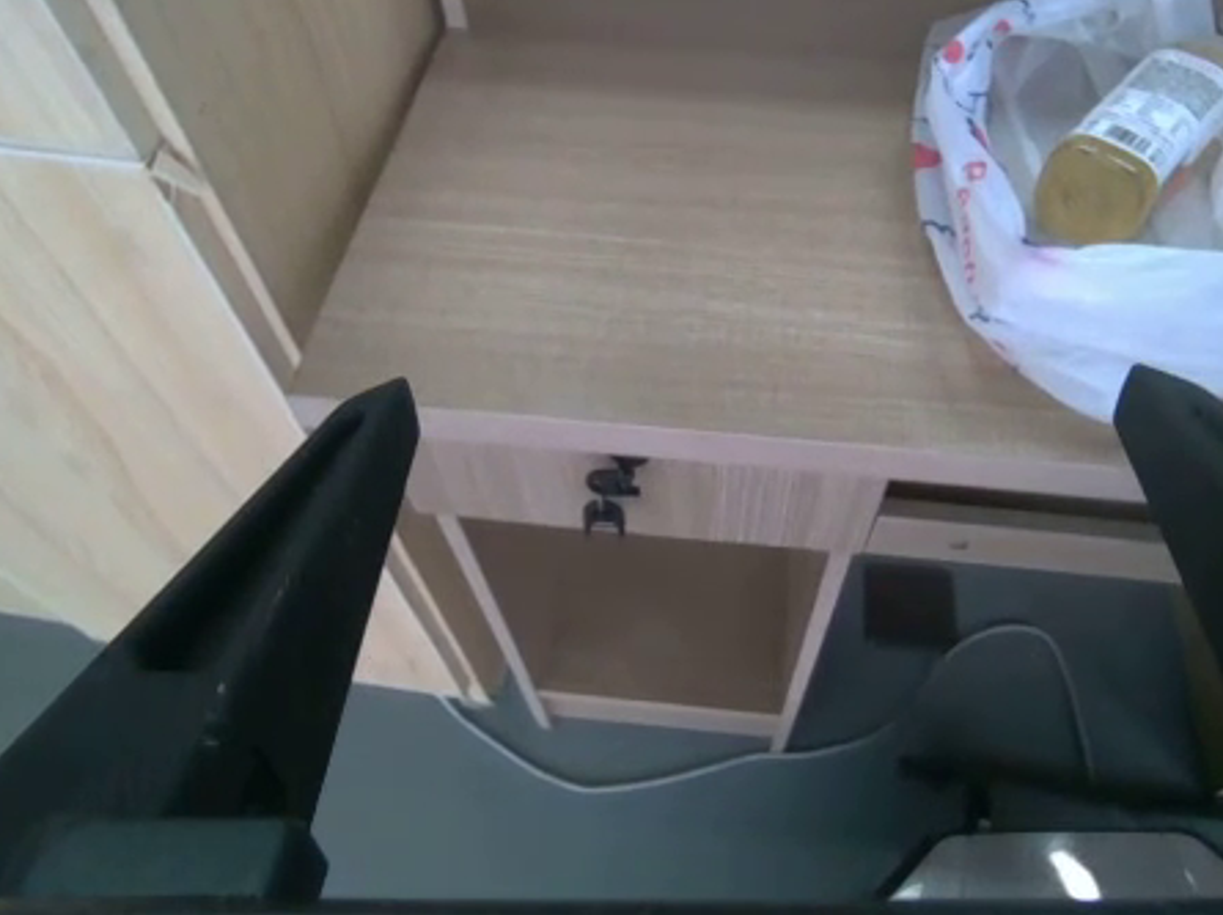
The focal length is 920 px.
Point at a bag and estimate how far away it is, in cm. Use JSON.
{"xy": [1163, 300], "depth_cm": 40.9}
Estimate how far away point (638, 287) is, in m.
0.52
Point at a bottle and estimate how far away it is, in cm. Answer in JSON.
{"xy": [1147, 133], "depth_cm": 50.3}
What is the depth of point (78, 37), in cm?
35.9
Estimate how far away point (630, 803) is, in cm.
104.2
